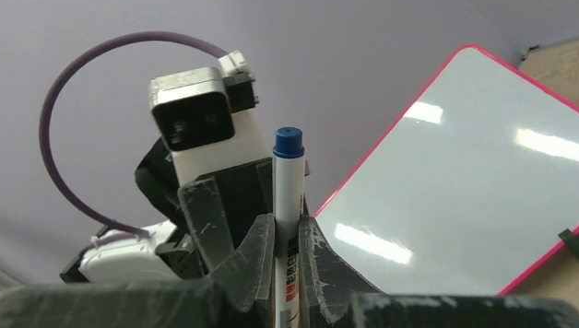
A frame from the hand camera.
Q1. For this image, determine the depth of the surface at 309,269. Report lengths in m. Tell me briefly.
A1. Relative to the camera, the surface at 309,269 sits at a depth of 0.092 metres.

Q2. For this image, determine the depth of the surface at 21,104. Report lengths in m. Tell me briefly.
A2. Relative to the camera, the surface at 21,104 sits at a depth of 0.772 metres.

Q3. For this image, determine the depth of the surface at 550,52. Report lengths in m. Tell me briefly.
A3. Relative to the camera, the surface at 550,52 sits at a depth of 0.760 metres.

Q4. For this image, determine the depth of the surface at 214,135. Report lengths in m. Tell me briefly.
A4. Relative to the camera, the surface at 214,135 sits at a depth of 0.238 metres.

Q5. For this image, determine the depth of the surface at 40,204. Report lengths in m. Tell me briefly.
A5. Relative to the camera, the surface at 40,204 sits at a depth of 0.793 metres.

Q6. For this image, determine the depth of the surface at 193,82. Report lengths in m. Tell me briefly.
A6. Relative to the camera, the surface at 193,82 sits at a depth of 0.220 metres.

